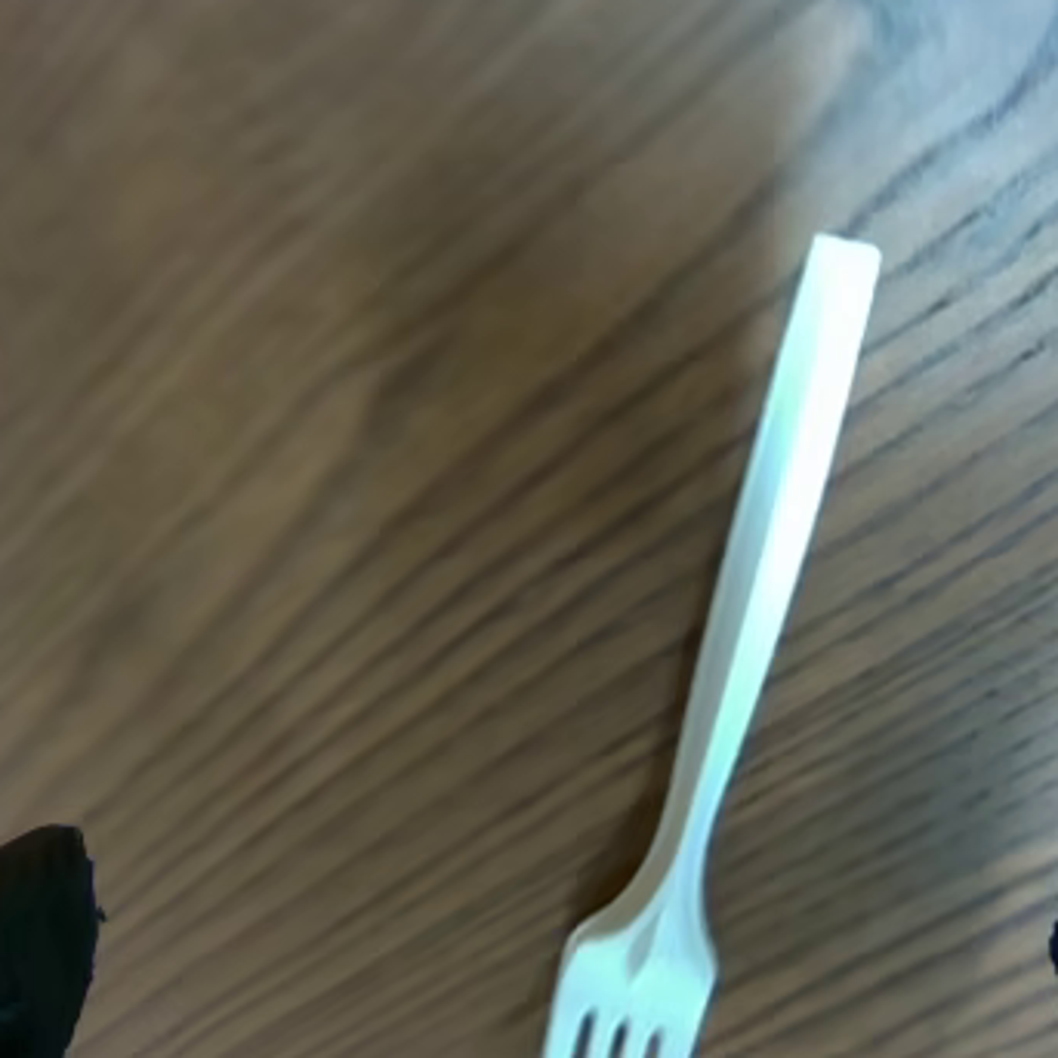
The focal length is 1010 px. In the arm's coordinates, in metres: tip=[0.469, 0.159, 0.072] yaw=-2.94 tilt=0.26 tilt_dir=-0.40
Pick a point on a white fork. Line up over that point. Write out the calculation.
White fork: at (633, 982)
Going straight down, the gripper lands at: (667, 604)
Gap right in the image ~ -0.003 m
Gap up in the image ~ -0.074 m
Image right, in the arm's axes = (cos(yaw), sin(yaw)) = (cos(-2.94), sin(-2.94)) = (-0.980, -0.200)
Image up, in the arm's axes = (-sin(yaw), cos(yaw)) = (0.200, -0.980)
Move = gap right * image right + gap up * image up = -0.003 * (-0.980, -0.200) + (-0.074) * (0.200, -0.980) = (-0.012, 0.073) m
Goal = tip + move = (0.469, 0.159) + (-0.012, 0.073) = (0.457, 0.232) m
Distance to move = sqrt((-0.012)**2 + 0.073**2) = 0.074 m
Lined up before the move (within 0.02 m)? 0.074 >= 0.02, so no
